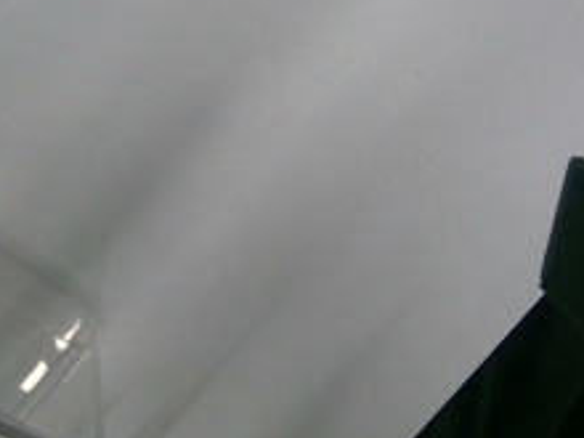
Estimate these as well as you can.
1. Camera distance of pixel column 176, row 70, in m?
0.158 m.
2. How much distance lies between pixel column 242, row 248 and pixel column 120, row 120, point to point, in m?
0.054 m.
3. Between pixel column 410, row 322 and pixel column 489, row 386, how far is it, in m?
0.104 m.
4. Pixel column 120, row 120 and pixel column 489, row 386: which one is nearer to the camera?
Pixel column 120, row 120.
